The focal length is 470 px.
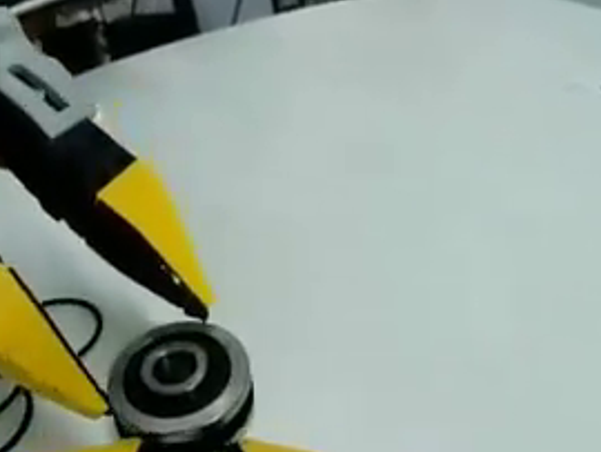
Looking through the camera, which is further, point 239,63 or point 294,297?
point 239,63

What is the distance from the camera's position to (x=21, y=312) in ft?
0.325

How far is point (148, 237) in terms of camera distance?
0.424ft

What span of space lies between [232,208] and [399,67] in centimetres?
25.7

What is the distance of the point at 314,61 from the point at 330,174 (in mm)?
232

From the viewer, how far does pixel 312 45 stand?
0.498m

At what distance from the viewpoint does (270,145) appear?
0.290 metres

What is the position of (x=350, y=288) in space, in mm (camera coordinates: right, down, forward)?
(20, 24, 181)

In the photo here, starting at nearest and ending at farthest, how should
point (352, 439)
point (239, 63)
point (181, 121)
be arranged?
point (352, 439) < point (181, 121) < point (239, 63)

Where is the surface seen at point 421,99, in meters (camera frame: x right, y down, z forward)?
(0.095, -0.094, 0.342)

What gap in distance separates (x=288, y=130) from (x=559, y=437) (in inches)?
9.61

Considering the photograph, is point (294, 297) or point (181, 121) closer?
point (294, 297)

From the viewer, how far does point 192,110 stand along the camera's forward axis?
0.355 metres

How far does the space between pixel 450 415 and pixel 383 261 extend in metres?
0.076

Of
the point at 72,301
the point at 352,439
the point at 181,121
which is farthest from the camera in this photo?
the point at 181,121

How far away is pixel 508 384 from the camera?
0.138 metres

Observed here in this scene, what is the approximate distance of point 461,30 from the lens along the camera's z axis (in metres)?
0.544

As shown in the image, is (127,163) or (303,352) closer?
(127,163)

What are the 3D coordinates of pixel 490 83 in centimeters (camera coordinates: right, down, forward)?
(16.8, -11.7, 36.8)

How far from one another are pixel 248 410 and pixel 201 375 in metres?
0.018

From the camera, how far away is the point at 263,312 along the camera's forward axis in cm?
17.2

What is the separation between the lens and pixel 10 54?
0.128 metres

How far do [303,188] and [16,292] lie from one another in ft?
0.539
